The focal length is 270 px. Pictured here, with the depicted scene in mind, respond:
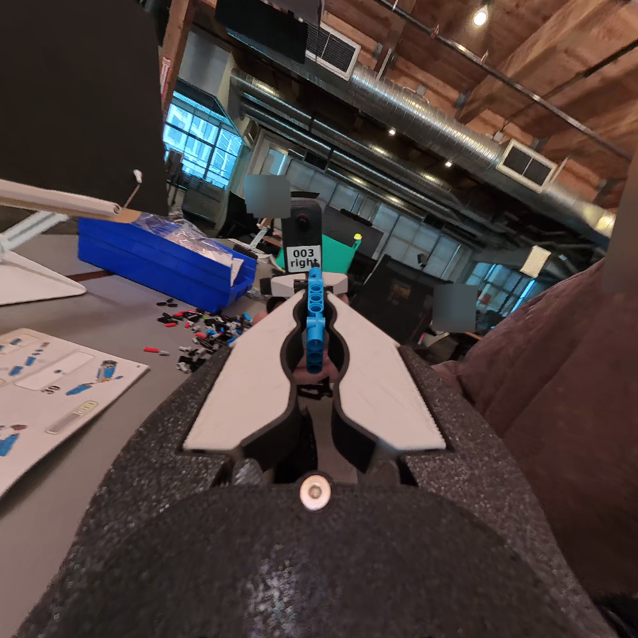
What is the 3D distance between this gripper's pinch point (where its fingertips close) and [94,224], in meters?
0.524

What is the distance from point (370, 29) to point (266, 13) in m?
3.578

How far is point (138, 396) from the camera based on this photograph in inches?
10.51

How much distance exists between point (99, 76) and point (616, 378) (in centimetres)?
66.4

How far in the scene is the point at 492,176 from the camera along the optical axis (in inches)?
136.29

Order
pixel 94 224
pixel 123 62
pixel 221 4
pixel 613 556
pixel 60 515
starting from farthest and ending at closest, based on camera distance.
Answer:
1. pixel 221 4
2. pixel 94 224
3. pixel 123 62
4. pixel 613 556
5. pixel 60 515

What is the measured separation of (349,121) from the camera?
4.682m

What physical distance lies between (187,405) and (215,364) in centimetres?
1.7

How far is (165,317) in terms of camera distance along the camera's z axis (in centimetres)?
42.8

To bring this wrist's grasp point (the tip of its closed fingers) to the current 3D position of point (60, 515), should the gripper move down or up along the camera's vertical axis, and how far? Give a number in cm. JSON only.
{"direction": "down", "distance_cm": 13.3}

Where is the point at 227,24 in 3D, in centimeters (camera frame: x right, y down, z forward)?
(-23.1, -74.4, 67.7)

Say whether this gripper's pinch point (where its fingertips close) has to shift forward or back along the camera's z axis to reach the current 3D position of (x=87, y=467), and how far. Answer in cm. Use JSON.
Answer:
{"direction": "forward", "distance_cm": 3.8}

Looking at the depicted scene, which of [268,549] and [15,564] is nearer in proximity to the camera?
[268,549]

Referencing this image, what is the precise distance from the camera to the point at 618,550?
0.218m

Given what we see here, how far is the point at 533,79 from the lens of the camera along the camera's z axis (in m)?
2.771

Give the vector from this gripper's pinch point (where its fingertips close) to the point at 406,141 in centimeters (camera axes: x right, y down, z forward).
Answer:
(147.1, -297.5, 434.4)

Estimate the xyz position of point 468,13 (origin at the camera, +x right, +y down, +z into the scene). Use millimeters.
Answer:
(1386, -2841, 2489)

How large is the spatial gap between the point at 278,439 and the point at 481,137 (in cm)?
427.2

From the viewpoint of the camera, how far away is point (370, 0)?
271.9 cm

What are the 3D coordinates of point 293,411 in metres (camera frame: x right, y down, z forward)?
(-0.007, 0.025, 0.072)

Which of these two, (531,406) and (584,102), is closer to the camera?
(531,406)

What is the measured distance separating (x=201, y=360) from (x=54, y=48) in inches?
14.70

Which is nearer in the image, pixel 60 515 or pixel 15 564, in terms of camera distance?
pixel 15 564

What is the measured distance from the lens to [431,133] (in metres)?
3.252

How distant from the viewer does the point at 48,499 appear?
165 mm

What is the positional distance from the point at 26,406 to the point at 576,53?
13.548 ft

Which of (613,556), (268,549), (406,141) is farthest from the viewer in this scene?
(406,141)
